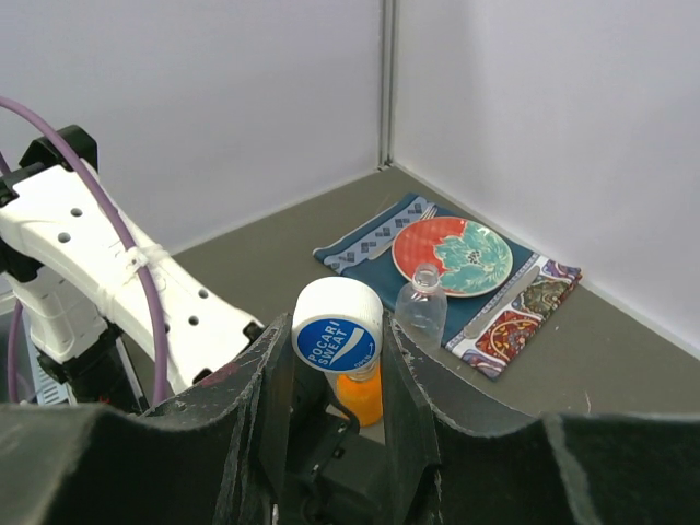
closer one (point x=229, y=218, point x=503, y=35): Point x=503, y=35.
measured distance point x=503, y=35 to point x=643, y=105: 26.5 centimetres.
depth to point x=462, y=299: 73.5 centimetres.
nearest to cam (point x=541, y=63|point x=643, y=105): Point x=643, y=105.
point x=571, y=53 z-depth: 65.6 centimetres.
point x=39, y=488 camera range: 3.0 centimetres.
